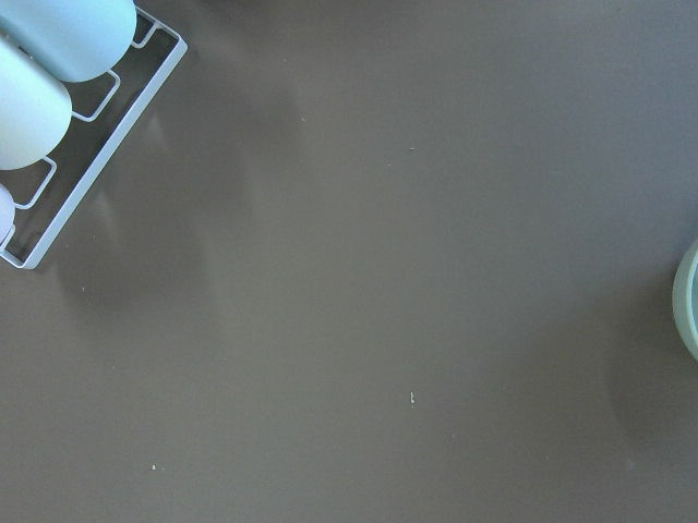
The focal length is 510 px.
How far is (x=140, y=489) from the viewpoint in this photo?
1.275 feet

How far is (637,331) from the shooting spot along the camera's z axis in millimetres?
378

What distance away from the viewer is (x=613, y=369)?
377 millimetres

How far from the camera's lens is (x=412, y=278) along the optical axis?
0.391m

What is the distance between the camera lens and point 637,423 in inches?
14.66

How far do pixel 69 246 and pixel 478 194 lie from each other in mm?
329

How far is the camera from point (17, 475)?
395 mm

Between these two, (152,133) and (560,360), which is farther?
(152,133)

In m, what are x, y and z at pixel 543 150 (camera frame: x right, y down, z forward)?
(0.151, -0.088, 0.394)

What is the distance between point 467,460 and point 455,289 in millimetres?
127

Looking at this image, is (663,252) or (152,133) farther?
(152,133)

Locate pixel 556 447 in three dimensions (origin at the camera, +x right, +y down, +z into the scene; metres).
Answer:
(0.153, 0.135, 0.374)

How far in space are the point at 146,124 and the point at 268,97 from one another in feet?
0.336

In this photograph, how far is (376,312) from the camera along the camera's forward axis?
1.281 feet

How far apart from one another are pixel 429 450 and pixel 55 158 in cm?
37.4

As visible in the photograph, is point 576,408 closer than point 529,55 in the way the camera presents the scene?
Yes

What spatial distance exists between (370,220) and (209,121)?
0.154 m

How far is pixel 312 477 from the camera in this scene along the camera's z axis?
38.2 cm

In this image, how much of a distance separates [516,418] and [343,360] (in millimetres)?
136

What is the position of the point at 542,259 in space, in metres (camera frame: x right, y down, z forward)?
(0.147, -0.004, 0.387)

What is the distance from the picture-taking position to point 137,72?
16.23 inches
